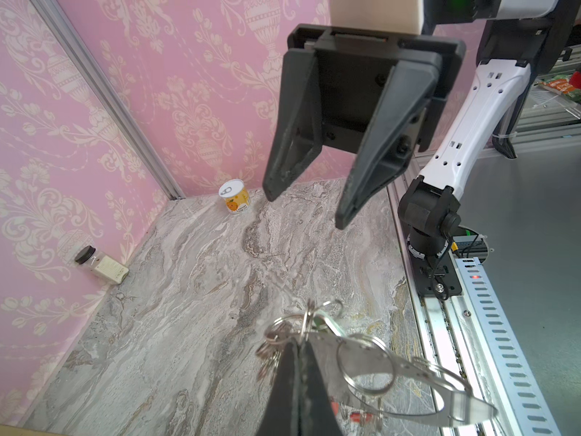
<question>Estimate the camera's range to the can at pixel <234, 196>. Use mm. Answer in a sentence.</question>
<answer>The estimated depth of the can at pixel <234, 196> from the camera is 682 millimetres.</answer>
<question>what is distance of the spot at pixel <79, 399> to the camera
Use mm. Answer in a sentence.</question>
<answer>Measured from the camera, the spot at pixel <79, 399> is 471 millimetres away.</answer>
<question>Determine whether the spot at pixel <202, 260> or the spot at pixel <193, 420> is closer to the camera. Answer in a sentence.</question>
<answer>In the depth comparison of the spot at pixel <202, 260> and the spot at pixel <193, 420>, the closer one is the spot at pixel <193, 420>.</answer>
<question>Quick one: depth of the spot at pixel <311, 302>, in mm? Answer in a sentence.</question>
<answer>Relative to the camera, the spot at pixel <311, 302> sits at a depth of 453 millimetres.</answer>
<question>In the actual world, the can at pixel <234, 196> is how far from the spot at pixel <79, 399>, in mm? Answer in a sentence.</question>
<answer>The real-world distance between the can at pixel <234, 196> and the spot at pixel <79, 399> is approximately 486 millimetres.</answer>
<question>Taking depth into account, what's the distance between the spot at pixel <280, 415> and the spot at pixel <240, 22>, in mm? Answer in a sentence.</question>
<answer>Taking depth into account, the spot at pixel <280, 415> and the spot at pixel <240, 22> are 673 millimetres apart.</answer>
